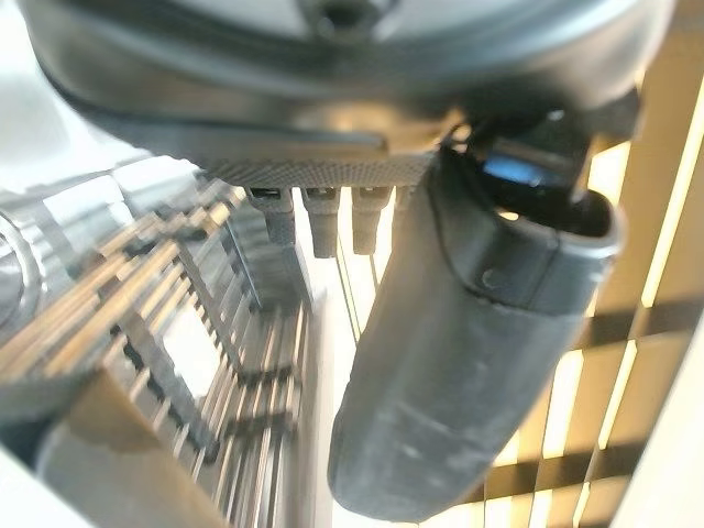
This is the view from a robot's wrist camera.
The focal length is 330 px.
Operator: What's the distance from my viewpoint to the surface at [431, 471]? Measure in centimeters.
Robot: ~7 centimeters.
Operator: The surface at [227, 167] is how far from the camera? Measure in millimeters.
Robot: ~80 millimeters.
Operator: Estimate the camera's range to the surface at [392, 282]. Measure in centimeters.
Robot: ~6 centimeters.
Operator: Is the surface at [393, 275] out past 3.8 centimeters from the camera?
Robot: Yes.
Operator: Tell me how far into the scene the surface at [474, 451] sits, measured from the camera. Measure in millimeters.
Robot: ~66 millimeters.
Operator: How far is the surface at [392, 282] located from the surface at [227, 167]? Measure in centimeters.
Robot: ~5 centimeters.
